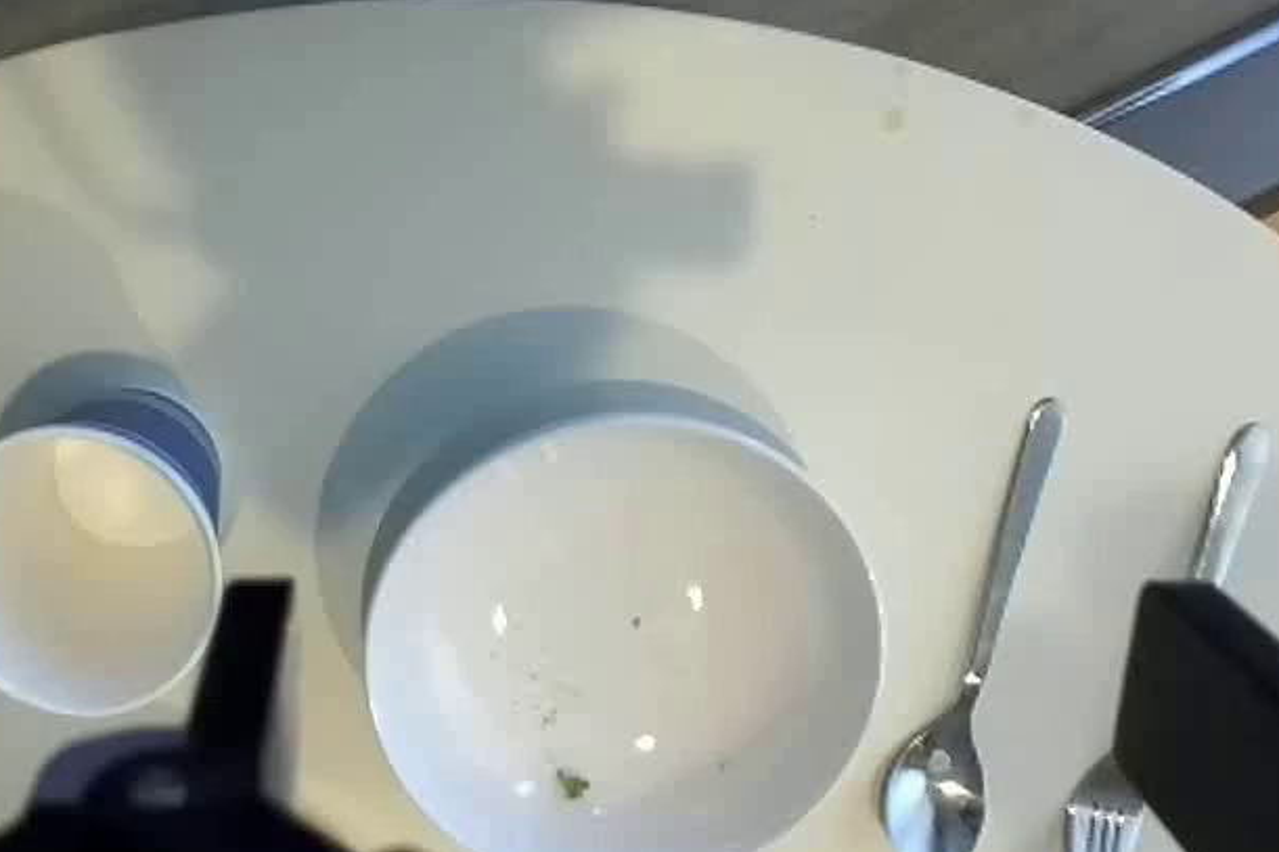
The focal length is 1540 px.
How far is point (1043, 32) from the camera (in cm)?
125.1
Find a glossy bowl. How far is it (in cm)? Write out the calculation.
Location: (624, 606)
Edges: (367, 649), (880, 649)
Span in pixels = 880 − 367 = 513 px
Actual span ≈ 18.0 cm
Depth = focal length × actual span / span in pixels = 1540 × 18.0 / 513 = 54.0 cm
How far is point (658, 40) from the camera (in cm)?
51.9
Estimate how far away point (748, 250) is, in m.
0.540
